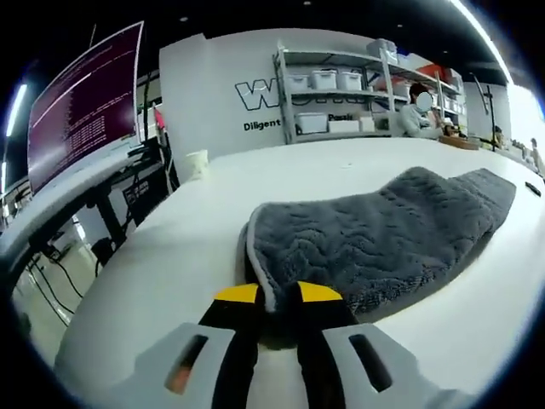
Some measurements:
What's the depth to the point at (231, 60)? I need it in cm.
190.5 centimetres
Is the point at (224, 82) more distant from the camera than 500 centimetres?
no
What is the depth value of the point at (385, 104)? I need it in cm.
233.7 centimetres
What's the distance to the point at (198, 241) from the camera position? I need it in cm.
20.8 centimetres
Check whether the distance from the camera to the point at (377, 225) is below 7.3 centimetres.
no
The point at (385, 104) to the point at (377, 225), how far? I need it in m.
3.306 metres
